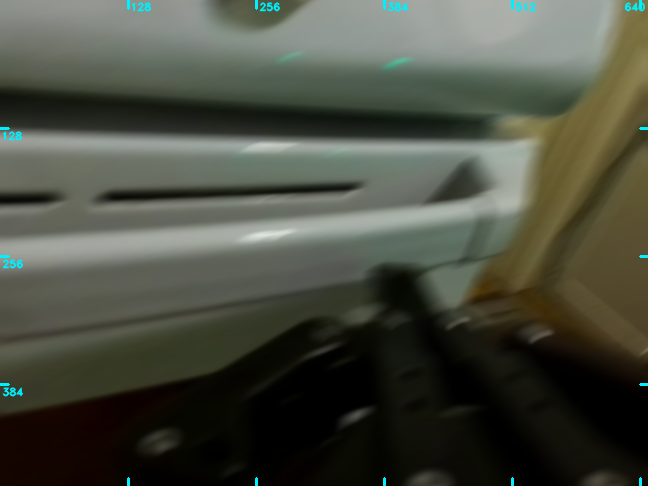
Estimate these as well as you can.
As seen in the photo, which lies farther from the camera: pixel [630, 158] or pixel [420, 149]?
pixel [630, 158]

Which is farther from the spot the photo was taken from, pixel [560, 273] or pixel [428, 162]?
Pixel [560, 273] is more distant.

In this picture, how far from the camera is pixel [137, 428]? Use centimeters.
It's about 8.7 cm away.

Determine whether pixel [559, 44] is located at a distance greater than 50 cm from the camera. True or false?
False

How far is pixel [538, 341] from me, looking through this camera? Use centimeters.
11.8 cm, roughly.

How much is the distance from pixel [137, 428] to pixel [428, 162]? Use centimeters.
I get 15.7 cm.

